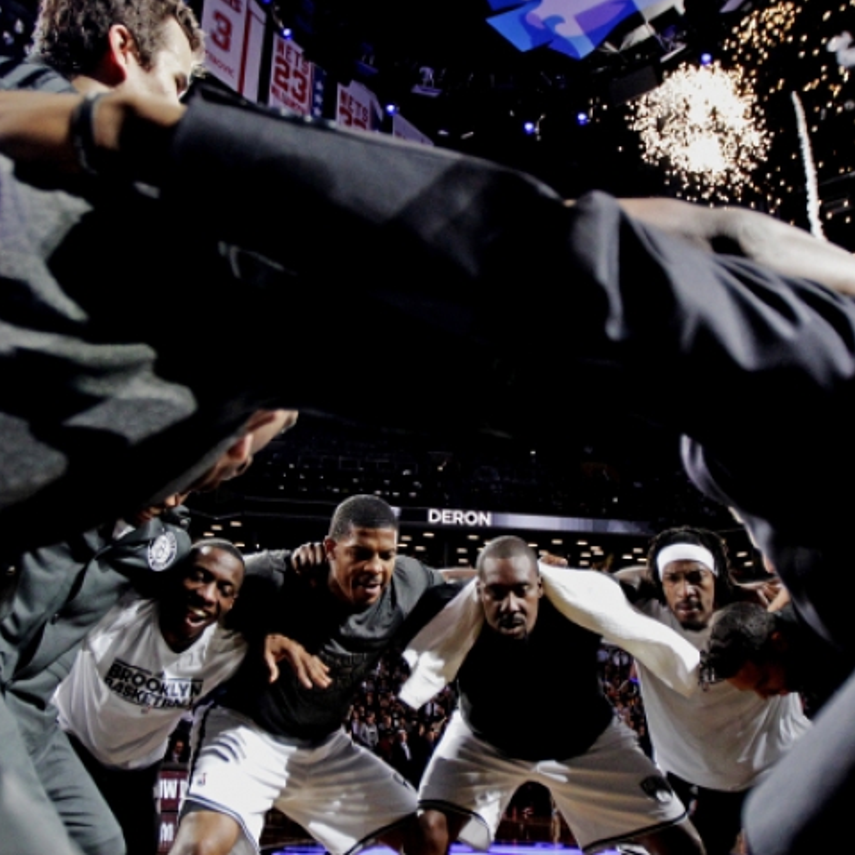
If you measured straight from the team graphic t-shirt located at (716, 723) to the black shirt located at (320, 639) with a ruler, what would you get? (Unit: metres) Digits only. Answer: 1.14
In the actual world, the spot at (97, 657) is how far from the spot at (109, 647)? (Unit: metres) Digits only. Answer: 0.06
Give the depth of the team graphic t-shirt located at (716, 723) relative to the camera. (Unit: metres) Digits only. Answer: 2.66
